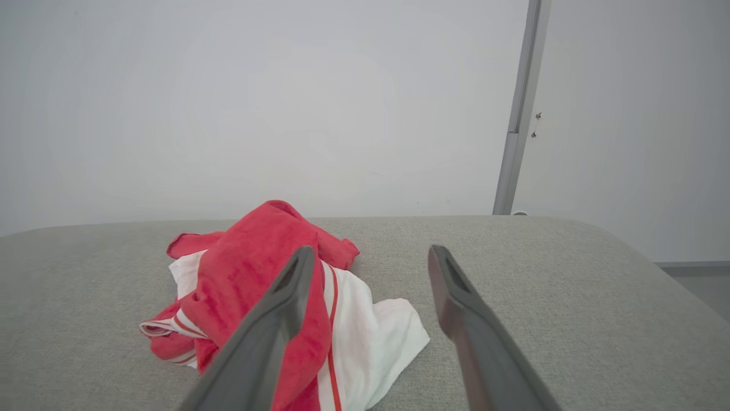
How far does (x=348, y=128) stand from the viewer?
1.781ft

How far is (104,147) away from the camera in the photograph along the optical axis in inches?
22.11

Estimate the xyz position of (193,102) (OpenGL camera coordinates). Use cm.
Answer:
(-31.8, 19.0, -52.3)

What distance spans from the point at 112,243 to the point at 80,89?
34.1cm

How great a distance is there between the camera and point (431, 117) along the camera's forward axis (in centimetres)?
53.6

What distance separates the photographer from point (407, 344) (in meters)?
0.217

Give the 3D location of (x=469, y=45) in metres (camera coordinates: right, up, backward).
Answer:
(0.184, 0.277, -0.489)

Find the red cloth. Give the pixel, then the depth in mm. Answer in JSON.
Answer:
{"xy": [251, 268], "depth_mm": 195}

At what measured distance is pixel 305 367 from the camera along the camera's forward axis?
176 mm

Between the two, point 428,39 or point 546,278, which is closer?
point 546,278

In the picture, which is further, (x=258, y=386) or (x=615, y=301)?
(x=615, y=301)

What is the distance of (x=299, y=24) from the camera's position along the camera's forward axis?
18.71 inches

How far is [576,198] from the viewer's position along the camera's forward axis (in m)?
0.615

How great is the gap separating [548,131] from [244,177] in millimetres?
625

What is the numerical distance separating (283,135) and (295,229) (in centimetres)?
37.6

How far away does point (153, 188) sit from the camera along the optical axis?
0.598 meters

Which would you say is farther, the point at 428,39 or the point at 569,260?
the point at 428,39

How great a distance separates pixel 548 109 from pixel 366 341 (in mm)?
571
